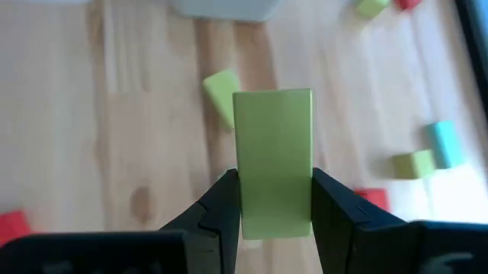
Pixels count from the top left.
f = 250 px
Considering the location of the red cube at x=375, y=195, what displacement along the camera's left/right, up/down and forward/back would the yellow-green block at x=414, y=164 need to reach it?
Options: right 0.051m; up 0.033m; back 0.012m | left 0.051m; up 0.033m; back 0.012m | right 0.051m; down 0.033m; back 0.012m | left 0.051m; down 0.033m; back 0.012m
left 0.051m; down 0.033m; back 0.012m
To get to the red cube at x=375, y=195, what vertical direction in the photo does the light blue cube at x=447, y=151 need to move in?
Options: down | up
down
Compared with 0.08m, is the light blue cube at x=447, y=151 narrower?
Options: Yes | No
Yes
